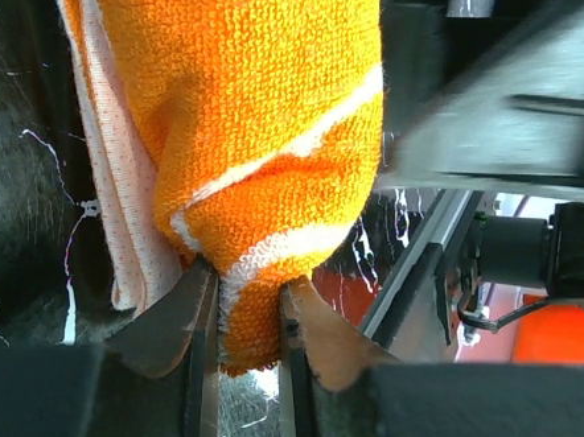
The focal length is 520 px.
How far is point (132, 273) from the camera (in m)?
0.137
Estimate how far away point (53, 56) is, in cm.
13.0
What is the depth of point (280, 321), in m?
0.116
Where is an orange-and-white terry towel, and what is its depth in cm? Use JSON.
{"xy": [234, 8], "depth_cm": 10.0}
